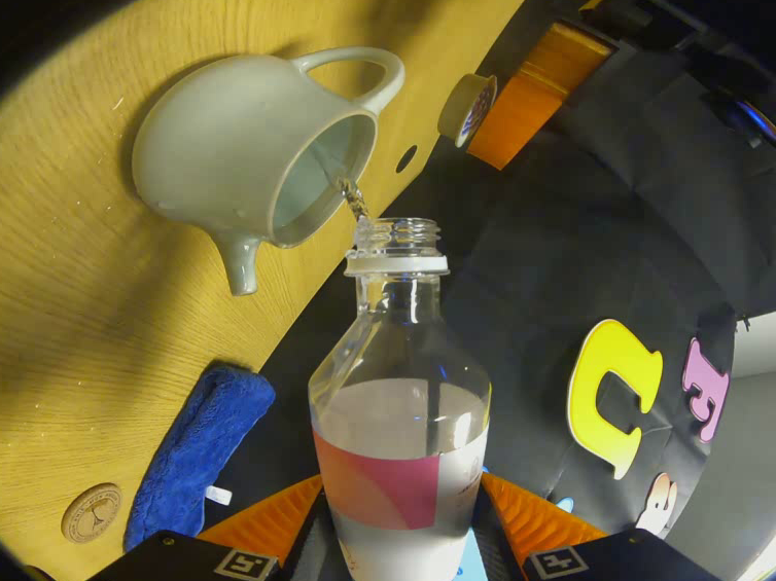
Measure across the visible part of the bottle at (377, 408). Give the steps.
Physical size ≈ 5.0 cm
Opposite edges: (310, 406), (488, 413)
Size in the image = √((488 − 310)² + (413 − 406)²) = 178 px
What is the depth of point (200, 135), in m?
0.06
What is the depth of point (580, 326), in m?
0.54
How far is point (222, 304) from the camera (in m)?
0.25
